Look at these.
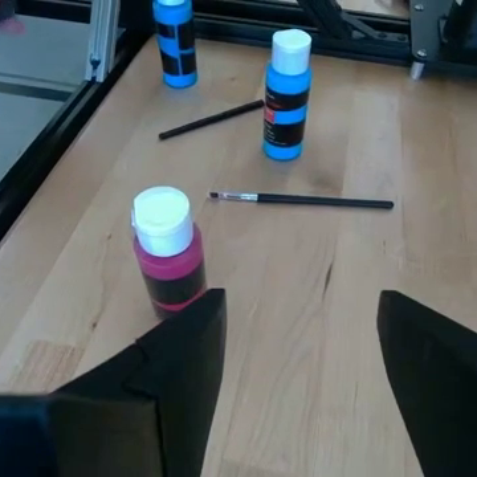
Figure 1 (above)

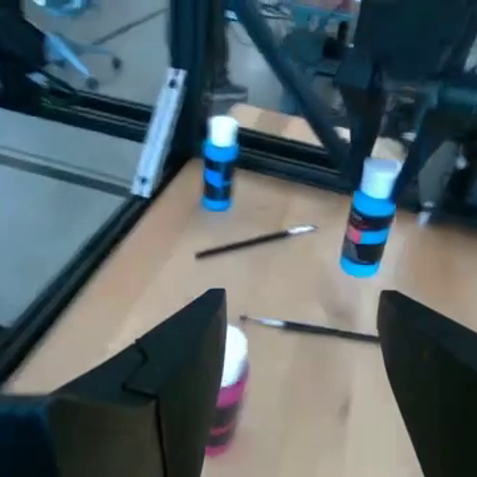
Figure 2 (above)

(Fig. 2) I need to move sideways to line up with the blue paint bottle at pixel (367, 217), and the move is 63 mm right.
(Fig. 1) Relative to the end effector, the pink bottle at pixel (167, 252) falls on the left.
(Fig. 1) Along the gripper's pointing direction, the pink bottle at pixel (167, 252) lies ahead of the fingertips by 90 mm.
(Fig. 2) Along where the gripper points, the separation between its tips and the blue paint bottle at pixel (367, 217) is 206 mm.
